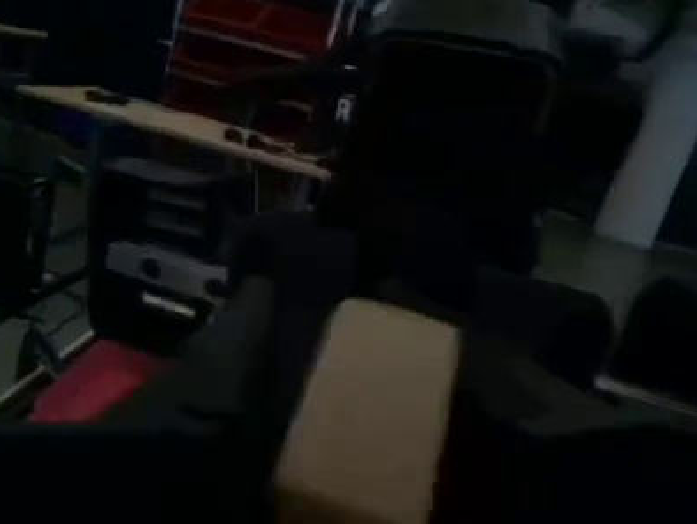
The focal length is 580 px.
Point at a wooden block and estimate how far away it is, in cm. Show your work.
Pixel: (363, 400)
Edge pixels: (300, 407), (445, 434)
Apparent size = √((445 − 300)² + (434 − 407)²) = 147 px
Physical size ≈ 1.7 cm
Depth = focal length × physical size / apparent size = 580 × 1.7 / 147 = 6.7 cm
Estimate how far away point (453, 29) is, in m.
0.15
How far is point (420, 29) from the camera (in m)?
0.15
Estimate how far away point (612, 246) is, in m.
4.45
